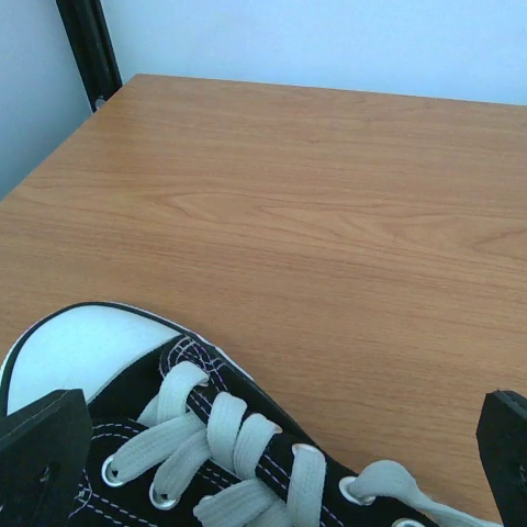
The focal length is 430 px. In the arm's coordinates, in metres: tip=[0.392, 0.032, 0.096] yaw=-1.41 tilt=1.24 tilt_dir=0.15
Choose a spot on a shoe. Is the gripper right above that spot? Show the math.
Shoe: pixel (194, 447)
Going straight down, the gripper lands at: (281, 478)
Error right in the image ~ -0.026 m
Error up in the image ~ 0.012 m
Image right, in the arm's axes = (cos(yaw), sin(yaw)) = (cos(-1.41), sin(-1.41)) = (0.160, -0.987)
Image up, in the arm's axes = (-sin(yaw), cos(yaw)) = (0.987, 0.160)
Move = error right * image right + error up * image up = -0.026 * (0.160, -0.987) + 0.012 * (0.987, 0.160) = (0.008, 0.028) m
Target = tip + move = (0.392, 0.032) + (0.008, 0.028) = (0.400, 0.060) m
Length of the move = sqrt(0.008**2 + 0.028**2) = 0.029 m
Lined up (within 0.02 m)? 0.029 >= 0.02, so no
